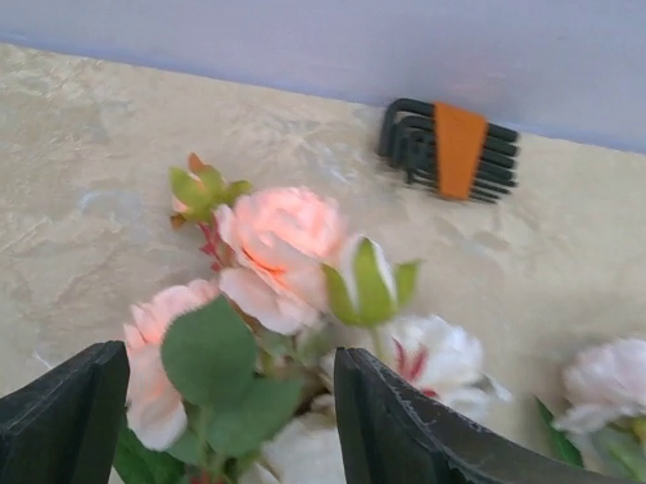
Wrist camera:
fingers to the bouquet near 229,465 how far About 7.7 cm.
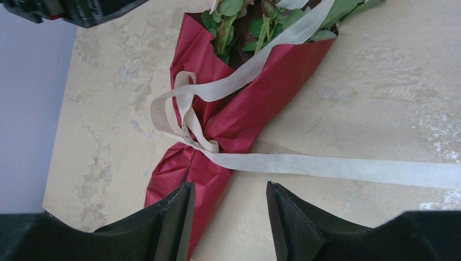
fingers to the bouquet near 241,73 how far About 15.7 cm.
